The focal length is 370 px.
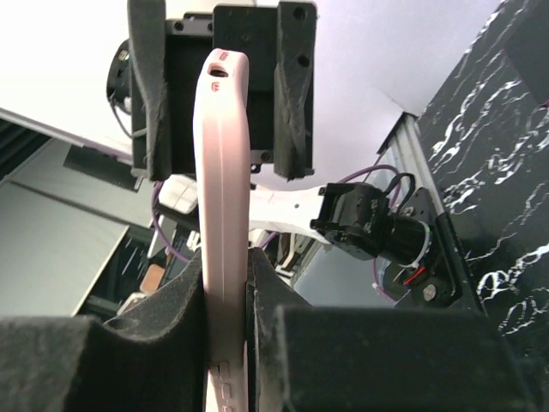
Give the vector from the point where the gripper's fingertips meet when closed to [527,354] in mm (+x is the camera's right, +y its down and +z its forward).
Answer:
(222, 101, 162)

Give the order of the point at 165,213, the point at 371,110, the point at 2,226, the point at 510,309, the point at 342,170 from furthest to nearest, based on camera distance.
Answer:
the point at 2,226, the point at 342,170, the point at 371,110, the point at 165,213, the point at 510,309

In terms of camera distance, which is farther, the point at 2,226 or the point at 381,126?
the point at 2,226

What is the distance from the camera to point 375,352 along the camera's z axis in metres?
0.03

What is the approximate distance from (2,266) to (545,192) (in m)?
3.27

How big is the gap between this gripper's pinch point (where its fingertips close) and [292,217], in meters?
0.35

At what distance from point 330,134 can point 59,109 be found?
0.58 meters

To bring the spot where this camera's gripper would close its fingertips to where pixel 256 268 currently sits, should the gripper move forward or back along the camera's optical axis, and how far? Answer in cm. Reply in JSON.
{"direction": "back", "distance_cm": 3.5}

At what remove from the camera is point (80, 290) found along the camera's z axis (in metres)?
2.75

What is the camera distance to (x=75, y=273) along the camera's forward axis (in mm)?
2810

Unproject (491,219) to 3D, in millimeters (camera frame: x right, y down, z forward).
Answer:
(229, 14, 406)

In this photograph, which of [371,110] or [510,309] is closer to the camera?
[510,309]

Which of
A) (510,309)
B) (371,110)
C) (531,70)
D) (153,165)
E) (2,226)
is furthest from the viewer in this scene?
(2,226)

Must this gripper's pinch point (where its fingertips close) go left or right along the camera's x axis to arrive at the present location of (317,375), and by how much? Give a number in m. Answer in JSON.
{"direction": "right", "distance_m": 0.021}

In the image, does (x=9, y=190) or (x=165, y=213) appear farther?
(x=9, y=190)

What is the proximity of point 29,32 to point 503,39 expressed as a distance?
2.602 ft

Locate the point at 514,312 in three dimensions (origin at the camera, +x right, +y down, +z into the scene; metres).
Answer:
(0.210, 0.093, 0.337)

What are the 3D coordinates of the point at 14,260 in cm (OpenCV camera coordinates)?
(-199.5, 41.7, 269.7)

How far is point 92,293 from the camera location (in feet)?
9.32

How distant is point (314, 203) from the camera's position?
485 millimetres

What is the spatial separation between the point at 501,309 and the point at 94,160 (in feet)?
2.82

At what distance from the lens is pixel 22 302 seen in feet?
8.38

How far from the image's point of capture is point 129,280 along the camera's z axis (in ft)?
9.91

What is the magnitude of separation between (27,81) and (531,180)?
878 millimetres

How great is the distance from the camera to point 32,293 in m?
2.61

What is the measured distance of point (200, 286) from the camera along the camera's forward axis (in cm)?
9.8

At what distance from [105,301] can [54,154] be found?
1.55 meters
